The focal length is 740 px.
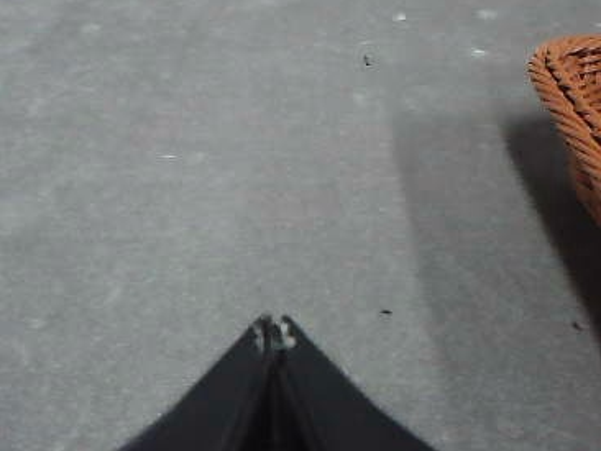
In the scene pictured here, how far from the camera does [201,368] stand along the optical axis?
0.282 m

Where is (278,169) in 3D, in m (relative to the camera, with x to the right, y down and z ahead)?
(-0.012, -0.030, 0.392)

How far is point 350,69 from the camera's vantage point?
487 millimetres

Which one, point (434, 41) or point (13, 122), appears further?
point (434, 41)

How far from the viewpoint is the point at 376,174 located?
0.386 m

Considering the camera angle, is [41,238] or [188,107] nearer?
[41,238]

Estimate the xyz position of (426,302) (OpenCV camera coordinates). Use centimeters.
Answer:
(5.1, 3.2, 30.9)

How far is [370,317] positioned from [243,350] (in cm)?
19.2

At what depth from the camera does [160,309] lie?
1.009 ft

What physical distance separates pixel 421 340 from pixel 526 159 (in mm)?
149

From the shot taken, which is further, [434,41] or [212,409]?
[434,41]

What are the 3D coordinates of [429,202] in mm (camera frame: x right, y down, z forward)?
(63, -11, 367)

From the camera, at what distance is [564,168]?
1.276ft

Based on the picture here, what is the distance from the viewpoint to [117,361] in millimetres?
284

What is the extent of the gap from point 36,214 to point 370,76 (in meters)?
0.229

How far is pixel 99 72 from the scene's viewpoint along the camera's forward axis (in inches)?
19.35

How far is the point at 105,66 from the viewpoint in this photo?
0.499 m

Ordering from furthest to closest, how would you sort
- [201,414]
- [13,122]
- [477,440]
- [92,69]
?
[92,69], [13,122], [477,440], [201,414]

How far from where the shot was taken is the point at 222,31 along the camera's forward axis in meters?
0.544

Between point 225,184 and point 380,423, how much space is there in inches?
11.61

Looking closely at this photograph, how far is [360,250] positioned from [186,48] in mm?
254

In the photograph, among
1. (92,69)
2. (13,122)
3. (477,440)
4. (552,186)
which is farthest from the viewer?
(92,69)

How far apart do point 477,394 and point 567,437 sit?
3.2 centimetres
